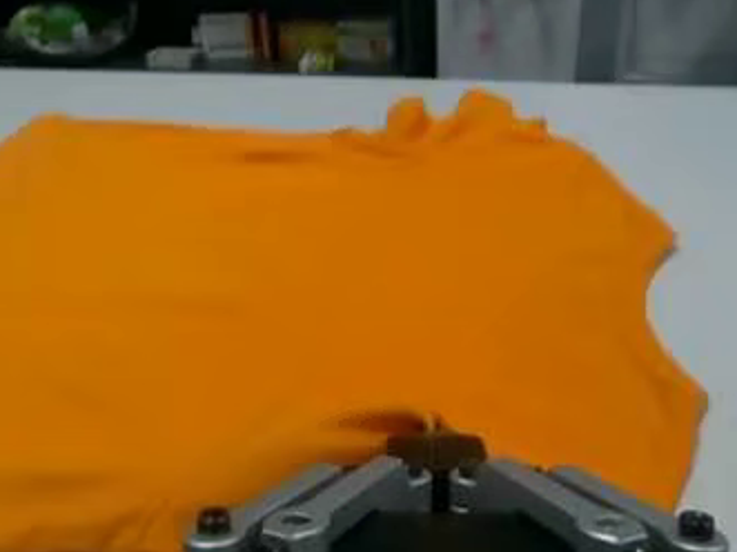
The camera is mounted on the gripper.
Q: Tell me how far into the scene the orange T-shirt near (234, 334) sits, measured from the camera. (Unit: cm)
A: 39.9
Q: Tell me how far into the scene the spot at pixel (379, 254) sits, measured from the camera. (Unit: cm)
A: 45.9
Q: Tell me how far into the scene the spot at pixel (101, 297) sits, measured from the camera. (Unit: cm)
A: 43.9
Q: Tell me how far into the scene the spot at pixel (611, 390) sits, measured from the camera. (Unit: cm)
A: 34.3
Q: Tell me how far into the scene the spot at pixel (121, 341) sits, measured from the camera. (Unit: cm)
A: 40.1
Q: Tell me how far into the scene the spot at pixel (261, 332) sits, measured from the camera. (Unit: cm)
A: 39.9
